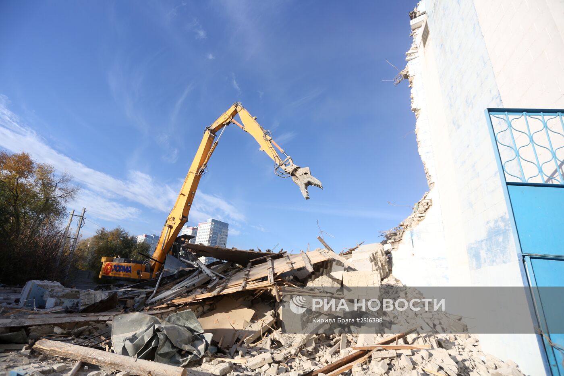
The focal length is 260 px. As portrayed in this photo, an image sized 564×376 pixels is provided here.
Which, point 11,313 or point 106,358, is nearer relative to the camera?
point 106,358

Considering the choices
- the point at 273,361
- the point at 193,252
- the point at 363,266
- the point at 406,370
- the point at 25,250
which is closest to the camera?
the point at 406,370

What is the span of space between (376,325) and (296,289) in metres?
1.89

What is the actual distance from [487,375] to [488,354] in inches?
27.8

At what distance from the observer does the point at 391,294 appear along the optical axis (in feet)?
19.9

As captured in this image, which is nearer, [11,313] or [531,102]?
[531,102]

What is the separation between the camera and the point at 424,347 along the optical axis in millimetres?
4051

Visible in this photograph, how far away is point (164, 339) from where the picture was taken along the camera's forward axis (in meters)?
4.43

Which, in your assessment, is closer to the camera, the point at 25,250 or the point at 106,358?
the point at 106,358

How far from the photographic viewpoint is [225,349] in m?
5.64

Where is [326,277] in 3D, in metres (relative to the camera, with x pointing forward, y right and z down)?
(6.52, 1.11, 2.25)

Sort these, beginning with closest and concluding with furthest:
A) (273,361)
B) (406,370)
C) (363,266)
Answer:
(406,370)
(273,361)
(363,266)

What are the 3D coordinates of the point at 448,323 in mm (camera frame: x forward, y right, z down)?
(4965, 3175, 2586)

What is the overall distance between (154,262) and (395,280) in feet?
29.3

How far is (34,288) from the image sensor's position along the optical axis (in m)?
7.56

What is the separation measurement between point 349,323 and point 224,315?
3114 mm

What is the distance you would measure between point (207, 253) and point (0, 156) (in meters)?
21.0

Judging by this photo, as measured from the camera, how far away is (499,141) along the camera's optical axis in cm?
438

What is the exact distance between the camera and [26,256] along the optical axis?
1347 centimetres

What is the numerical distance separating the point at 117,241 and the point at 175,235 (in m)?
22.9

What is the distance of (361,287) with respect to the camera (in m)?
6.06

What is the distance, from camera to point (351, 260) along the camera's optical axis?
706cm

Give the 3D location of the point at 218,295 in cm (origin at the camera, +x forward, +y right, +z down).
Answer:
(697, -170, 288)
